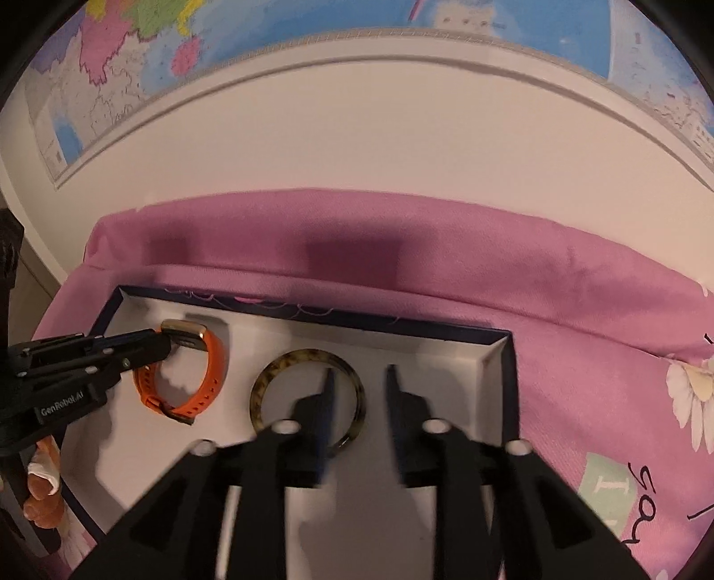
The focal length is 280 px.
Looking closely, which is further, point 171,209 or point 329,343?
point 171,209

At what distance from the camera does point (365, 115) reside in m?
0.14

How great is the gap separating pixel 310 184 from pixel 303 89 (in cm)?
7.6

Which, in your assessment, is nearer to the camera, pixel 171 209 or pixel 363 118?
pixel 363 118

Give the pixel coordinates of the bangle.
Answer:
(268, 378)

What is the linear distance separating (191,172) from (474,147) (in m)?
0.24

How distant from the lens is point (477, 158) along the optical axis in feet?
0.46

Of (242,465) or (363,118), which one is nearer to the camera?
(242,465)

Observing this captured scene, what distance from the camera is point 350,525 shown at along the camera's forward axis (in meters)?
0.10

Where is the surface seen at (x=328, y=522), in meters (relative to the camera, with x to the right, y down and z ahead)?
(-0.014, 0.103, 0.101)

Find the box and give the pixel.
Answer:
(508, 357)

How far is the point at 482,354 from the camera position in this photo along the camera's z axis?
13.6 centimetres

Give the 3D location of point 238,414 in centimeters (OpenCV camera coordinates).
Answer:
(-6.8, 6.0, 13.6)

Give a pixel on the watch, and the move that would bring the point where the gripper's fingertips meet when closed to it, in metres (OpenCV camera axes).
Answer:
[209, 374], offset (-0.085, 0.000, 0.005)

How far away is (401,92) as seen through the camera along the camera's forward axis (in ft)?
0.40

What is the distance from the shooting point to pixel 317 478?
0.218 feet

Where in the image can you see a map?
(133, 54)

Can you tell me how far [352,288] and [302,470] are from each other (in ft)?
0.37

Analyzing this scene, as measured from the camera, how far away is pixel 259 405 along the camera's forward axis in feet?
0.44

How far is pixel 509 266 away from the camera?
6.60 inches

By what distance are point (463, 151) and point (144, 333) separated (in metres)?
0.23
